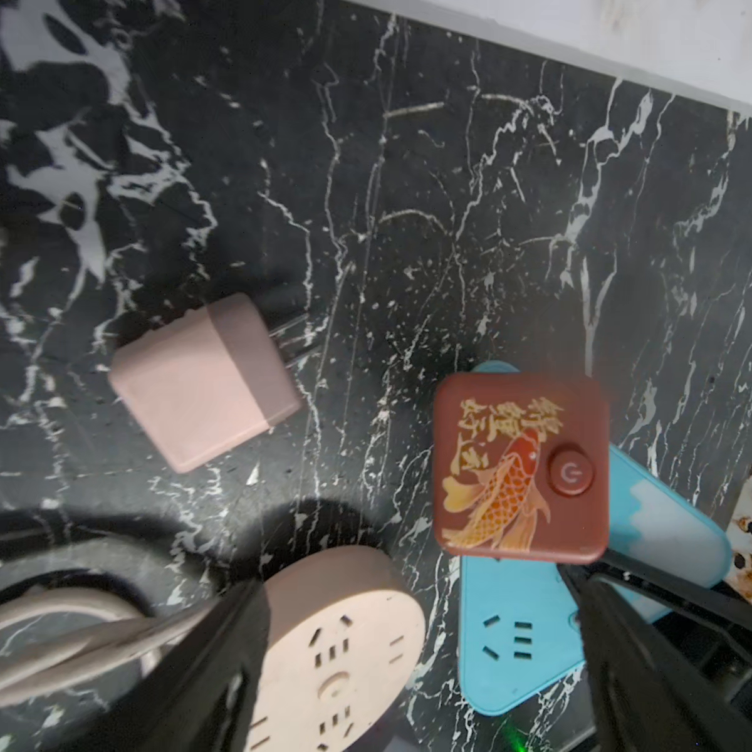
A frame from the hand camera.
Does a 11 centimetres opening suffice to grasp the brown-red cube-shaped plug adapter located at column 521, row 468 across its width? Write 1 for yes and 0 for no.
1
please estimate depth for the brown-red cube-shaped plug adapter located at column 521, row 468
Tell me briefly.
12.9 centimetres, roughly.
